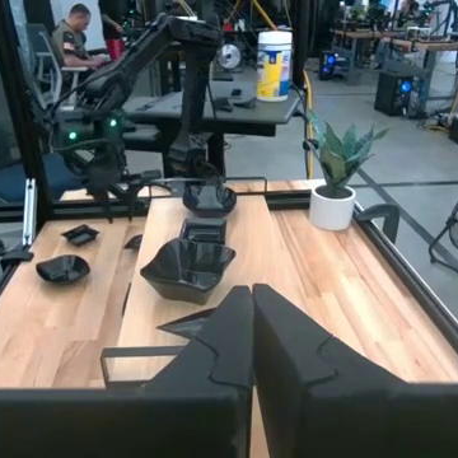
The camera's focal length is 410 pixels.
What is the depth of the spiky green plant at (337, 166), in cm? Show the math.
Actual size ≈ 14.5 cm
Opposite edges: (330, 198), (345, 132)
Size in pixels = √((345 - 330)² + (198 - 132)²) = 68 px
Distance = focal length × actual size / size in pixels = 410 × 14.5 / 68 = 87.4 cm
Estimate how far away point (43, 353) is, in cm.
60.7
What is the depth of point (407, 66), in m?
4.817
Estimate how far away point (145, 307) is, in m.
0.460
